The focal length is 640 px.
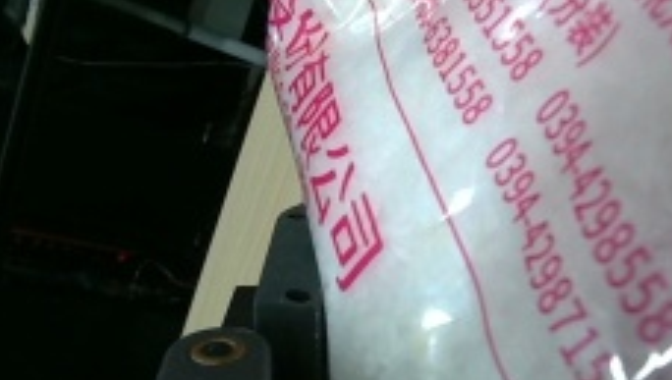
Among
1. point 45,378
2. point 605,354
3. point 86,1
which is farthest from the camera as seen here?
point 86,1

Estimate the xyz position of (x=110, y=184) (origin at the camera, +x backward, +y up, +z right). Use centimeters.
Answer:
(-173.4, 1.1, -59.2)

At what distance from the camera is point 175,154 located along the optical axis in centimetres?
177.7

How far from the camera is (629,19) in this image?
0.051 meters

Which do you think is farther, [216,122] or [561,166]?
[216,122]

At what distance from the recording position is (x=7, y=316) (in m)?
1.368

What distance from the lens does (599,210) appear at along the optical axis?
4.9cm

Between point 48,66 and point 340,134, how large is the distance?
1194 mm

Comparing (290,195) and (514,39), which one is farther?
(290,195)

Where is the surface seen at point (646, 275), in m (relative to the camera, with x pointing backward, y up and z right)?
(-0.046, -0.006, 0.023)

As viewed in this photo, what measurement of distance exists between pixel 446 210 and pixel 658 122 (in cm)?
1.8

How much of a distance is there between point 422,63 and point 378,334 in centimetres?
2.6

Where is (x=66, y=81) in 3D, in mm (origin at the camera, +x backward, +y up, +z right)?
(-1678, 269, -674)

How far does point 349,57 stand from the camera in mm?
68

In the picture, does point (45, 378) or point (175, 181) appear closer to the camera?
point (45, 378)

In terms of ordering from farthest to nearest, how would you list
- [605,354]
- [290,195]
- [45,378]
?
[45,378], [290,195], [605,354]

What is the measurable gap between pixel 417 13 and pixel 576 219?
2.7cm

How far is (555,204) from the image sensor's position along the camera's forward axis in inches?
2.00

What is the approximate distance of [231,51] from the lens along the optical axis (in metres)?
1.721

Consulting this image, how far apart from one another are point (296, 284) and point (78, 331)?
1530 millimetres

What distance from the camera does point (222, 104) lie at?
1792 millimetres

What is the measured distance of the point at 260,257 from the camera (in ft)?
1.476

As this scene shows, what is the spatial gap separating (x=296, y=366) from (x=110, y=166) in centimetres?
176.3
